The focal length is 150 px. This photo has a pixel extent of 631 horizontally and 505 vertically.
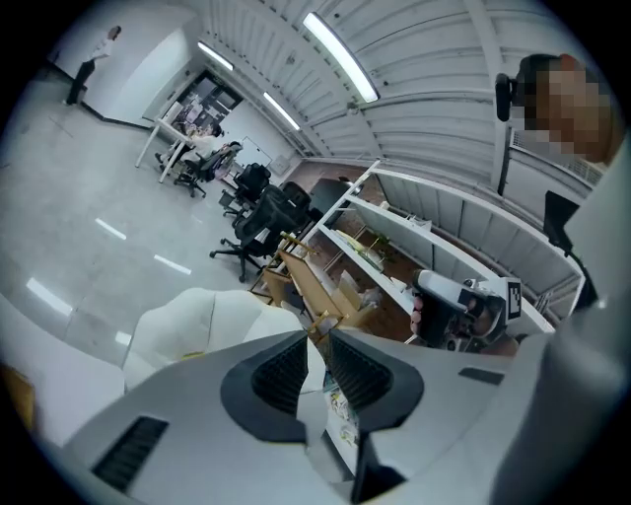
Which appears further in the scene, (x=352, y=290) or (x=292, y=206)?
(x=292, y=206)

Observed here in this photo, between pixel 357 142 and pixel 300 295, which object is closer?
pixel 300 295

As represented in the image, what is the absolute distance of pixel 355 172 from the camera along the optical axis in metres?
2.644

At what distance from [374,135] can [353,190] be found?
5.202ft

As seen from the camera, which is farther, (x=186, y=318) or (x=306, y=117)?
(x=306, y=117)

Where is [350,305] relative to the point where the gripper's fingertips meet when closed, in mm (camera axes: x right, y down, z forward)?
(200, 281, 813)

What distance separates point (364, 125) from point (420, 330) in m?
2.885

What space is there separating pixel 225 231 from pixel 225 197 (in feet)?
3.792

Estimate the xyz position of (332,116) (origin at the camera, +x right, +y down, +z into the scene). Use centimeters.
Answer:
(28.1, -269.2, 229.0)

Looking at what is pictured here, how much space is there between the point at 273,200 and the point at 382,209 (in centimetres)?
93.0

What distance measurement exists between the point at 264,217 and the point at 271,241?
0.256 metres

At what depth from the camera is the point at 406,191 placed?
1256mm

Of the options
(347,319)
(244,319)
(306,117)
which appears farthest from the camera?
(306,117)

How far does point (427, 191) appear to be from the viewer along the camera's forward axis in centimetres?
100.9

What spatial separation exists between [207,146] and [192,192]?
799mm

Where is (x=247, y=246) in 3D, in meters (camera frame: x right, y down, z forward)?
(-0.696, -0.078, 1.386)

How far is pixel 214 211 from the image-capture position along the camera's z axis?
2268 millimetres

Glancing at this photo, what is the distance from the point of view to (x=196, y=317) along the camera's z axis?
0.491m

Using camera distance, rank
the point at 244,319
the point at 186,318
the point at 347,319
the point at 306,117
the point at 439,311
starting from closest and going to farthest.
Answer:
1. the point at 439,311
2. the point at 186,318
3. the point at 244,319
4. the point at 347,319
5. the point at 306,117

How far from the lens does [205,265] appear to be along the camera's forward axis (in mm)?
1237

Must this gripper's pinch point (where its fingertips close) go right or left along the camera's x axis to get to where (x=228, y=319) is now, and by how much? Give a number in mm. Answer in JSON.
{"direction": "left", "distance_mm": 419}

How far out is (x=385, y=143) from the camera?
6.689 ft

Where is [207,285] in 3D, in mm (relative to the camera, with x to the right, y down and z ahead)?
(-945, 270, 1081)

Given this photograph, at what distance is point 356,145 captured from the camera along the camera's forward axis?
2701mm

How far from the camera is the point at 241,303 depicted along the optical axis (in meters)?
0.630

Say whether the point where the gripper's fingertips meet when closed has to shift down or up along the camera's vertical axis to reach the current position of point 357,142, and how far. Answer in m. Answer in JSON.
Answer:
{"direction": "up", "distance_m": 2.365}

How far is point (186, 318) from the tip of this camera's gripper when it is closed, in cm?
67.1
